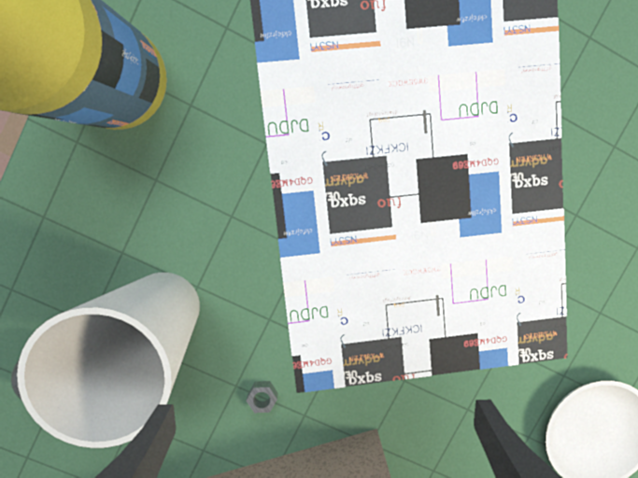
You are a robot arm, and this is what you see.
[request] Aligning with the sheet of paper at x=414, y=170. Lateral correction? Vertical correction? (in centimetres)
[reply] Right 6.4 centimetres, up 2.4 centimetres.
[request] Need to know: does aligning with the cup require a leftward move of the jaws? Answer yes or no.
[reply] Yes.
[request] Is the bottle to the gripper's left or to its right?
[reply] Left.
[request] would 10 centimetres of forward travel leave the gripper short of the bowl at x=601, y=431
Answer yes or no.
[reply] Yes.
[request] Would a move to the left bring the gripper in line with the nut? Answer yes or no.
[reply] Yes.
